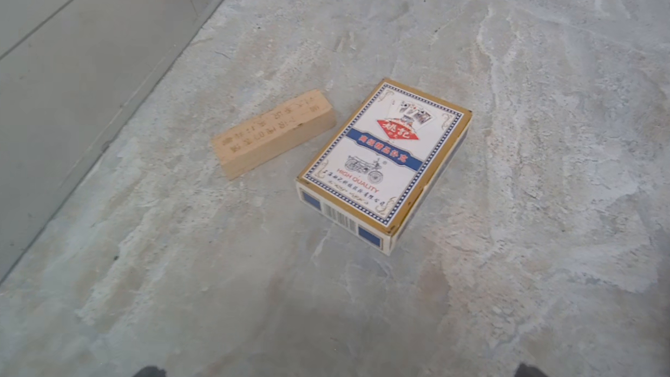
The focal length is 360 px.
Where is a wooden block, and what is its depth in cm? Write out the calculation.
Pixel: (273, 140)
Endpoints: (218, 160), (330, 103)
Size in the image = √((330 − 218)² + (160 − 103)²) = 126 px
Physical size ≈ 7.2 cm
Depth = focal length × physical size / size in the image = 360 × 7.2 / 126 = 20.6 cm
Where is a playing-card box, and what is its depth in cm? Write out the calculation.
Pixel: (385, 162)
Endpoints: (338, 222), (423, 94)
Size in the image = √((423 − 338)² + (222 − 94)²) = 154 px
Physical size ≈ 8.4 cm
Depth = focal length × physical size / size in the image = 360 × 8.4 / 154 = 19.6 cm
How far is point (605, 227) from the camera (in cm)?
16.9
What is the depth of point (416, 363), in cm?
14.3
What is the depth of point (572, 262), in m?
0.161
